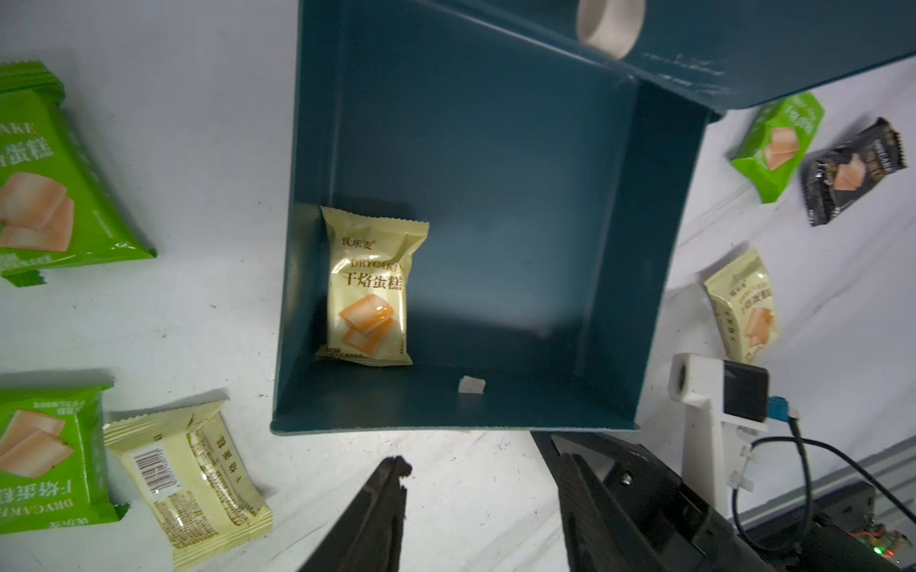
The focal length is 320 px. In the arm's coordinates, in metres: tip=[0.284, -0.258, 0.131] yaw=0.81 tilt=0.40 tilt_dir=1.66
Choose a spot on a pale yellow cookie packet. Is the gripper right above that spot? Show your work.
Pale yellow cookie packet: pixel (739, 289)
Going straight down, the gripper lands at: (420, 341)
Offset right in the picture ≈ 0.247 m
Offset up in the picture ≈ 0.021 m
Picture right, in the arm's axes = (cos(yaw), sin(yaw)) = (cos(0.81), sin(0.81)) = (0.689, 0.724)
Picture up, in the arm's axes = (-sin(yaw), cos(yaw)) = (-0.724, 0.689)
Move = offset right · picture right + offset up · picture up = 0.247 · (0.689, 0.724) + 0.021 · (-0.724, 0.689) = (0.155, 0.193) m
New position = tip + move = (0.284, -0.258) + (0.155, 0.193) = (0.439, -0.065) m
Distance to move = √(0.155² + 0.193²) = 0.248 m
Lined up (within 0.02 m)? 0.248 ≥ 0.02, so no
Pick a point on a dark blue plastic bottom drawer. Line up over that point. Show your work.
Dark blue plastic bottom drawer: pixel (465, 126)
Going straight down, the gripper lands at: (420, 341)
Offset right in the picture ≈ 0.029 m
Offset up in the picture ≈ 0.120 m
Picture right, in the arm's axes = (cos(yaw), sin(yaw)) = (cos(0.81), sin(0.81)) = (0.689, 0.724)
Picture up, in the arm's axes = (-sin(yaw), cos(yaw)) = (-0.724, 0.689)
Move = offset right · picture right + offset up · picture up = 0.029 · (0.689, 0.724) + 0.120 · (-0.724, 0.689) = (-0.067, 0.104) m
New position = tip + move = (0.284, -0.258) + (-0.067, 0.104) = (0.217, -0.154) m
Distance to move = √((-0.067)² + 0.104²) = 0.124 m
Lined up already (within 0.02 m)? 0.124 ≥ 0.02, so no
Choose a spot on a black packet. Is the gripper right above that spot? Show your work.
Black packet: pixel (847, 171)
Going straight down, the gripper lands at: (420, 341)
Offset right in the picture ≈ 0.329 m
Offset up in the picture ≈ 0.104 m
Picture right, in the arm's axes = (cos(yaw), sin(yaw)) = (cos(0.81), sin(0.81)) = (0.689, 0.724)
Picture up, in the arm's axes = (-sin(yaw), cos(yaw)) = (-0.724, 0.689)
Move = offset right · picture right + offset up · picture up = 0.329 · (0.689, 0.724) + 0.104 · (-0.724, 0.689) = (0.151, 0.310) m
New position = tip + move = (0.284, -0.258) + (0.151, 0.310) = (0.435, 0.052) m
Distance to move = √(0.151² + 0.310²) = 0.345 m
Lined up (within 0.02 m)? 0.345 ≥ 0.02, so no
